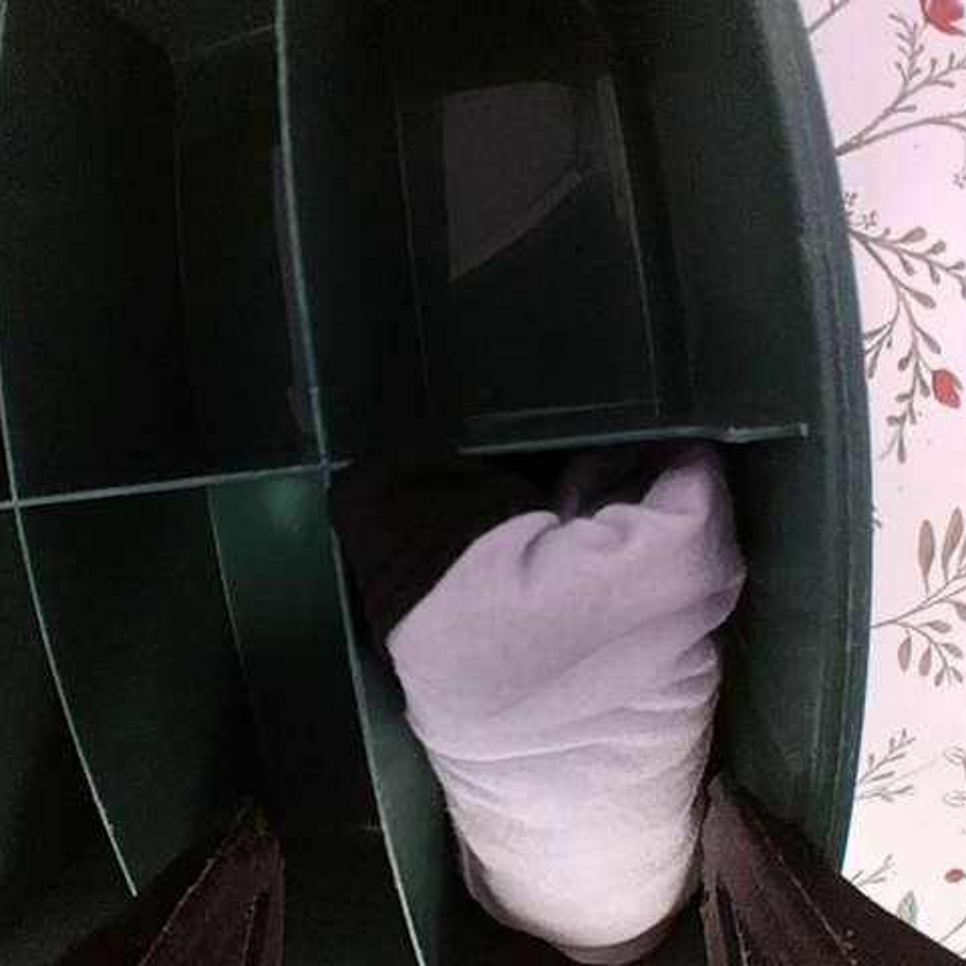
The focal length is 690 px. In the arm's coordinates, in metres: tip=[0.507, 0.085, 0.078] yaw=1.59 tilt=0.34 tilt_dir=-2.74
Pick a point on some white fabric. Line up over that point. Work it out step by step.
White fabric: at (556, 669)
Where the gripper would land: (494, 819)
Gap right in the picture ≈ 0.010 m
Gap up in the picture ≈ 0.030 m
Picture right, in the arm's axes = (cos(yaw), sin(yaw)) = (cos(1.59), sin(1.59)) = (-0.019, 1.000)
Picture up, in the arm's axes = (-sin(yaw), cos(yaw)) = (-1.000, -0.019)
Move = gap right × picture right + gap up × picture up = 0.010 × (-0.019, 1.000) + 0.030 × (-1.000, -0.019) = (-0.030, 0.009) m
Target = tip + move = (0.507, 0.085) + (-0.030, 0.009) = (0.477, 0.094) m
Distance to move = √((-0.030)² + 0.009²) = 0.031 m
Lined up to begin with (within 0.02 m)? 0.031 ≥ 0.02, so no
